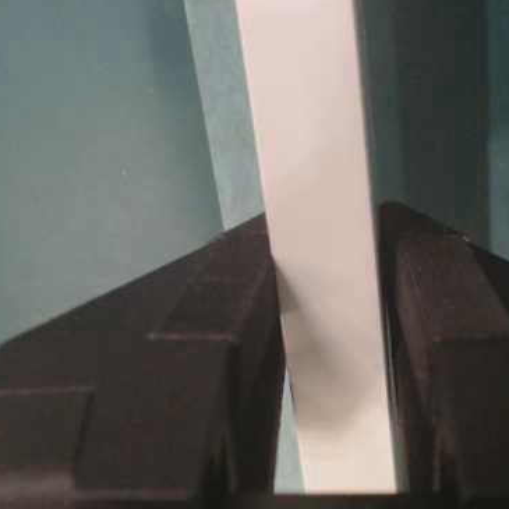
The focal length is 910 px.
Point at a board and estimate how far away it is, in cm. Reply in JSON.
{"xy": [293, 49], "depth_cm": 11.3}
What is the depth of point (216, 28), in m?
0.156
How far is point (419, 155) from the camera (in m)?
0.169
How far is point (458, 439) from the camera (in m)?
0.074
